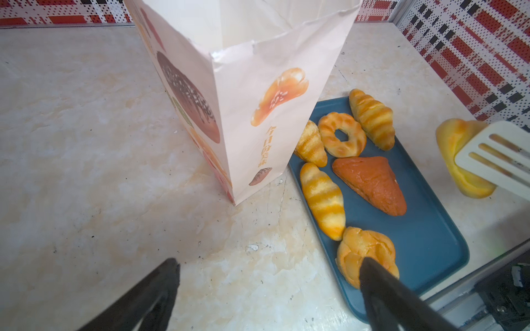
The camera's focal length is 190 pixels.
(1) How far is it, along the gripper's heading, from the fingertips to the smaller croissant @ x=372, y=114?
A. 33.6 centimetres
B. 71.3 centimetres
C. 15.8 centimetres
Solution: A
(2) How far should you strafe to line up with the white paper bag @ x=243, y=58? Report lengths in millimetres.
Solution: Left 11 millimetres
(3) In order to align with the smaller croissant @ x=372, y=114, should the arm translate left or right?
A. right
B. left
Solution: A
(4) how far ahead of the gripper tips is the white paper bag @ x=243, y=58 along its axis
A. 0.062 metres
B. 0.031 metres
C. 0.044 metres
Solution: C
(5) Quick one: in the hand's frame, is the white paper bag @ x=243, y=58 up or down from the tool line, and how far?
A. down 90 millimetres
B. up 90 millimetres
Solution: B
